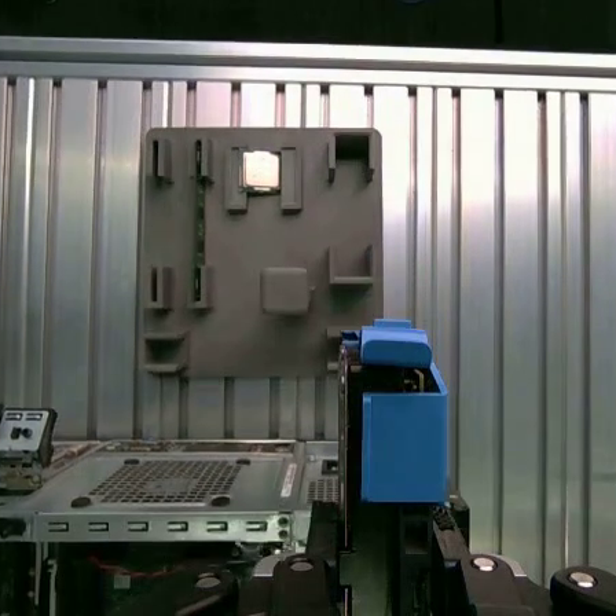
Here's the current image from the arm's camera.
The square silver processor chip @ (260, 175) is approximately 3.2 centimetres in width.
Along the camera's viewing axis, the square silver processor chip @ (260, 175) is 46.6 centimetres out.
